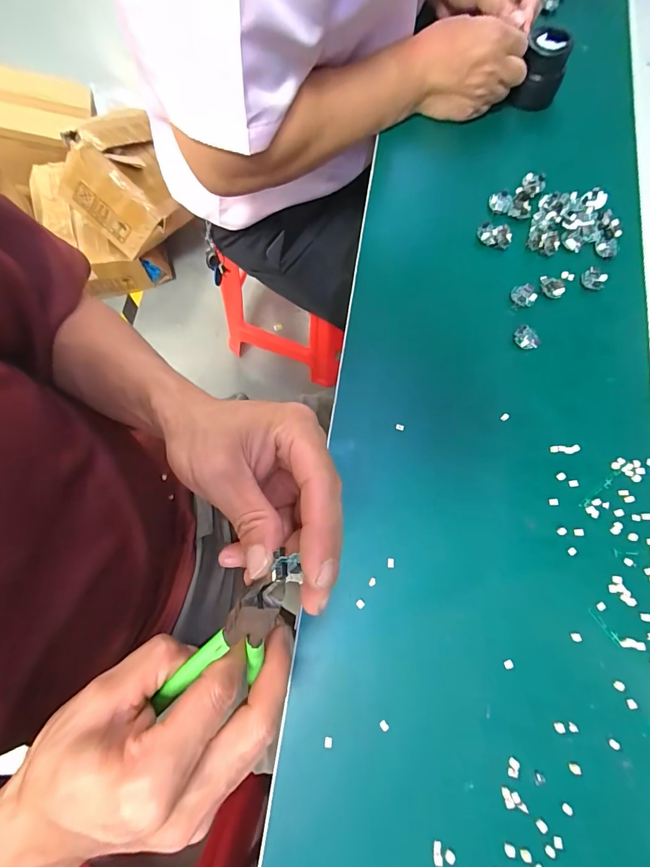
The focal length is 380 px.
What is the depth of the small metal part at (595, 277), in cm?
38.8
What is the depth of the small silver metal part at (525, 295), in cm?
38.2
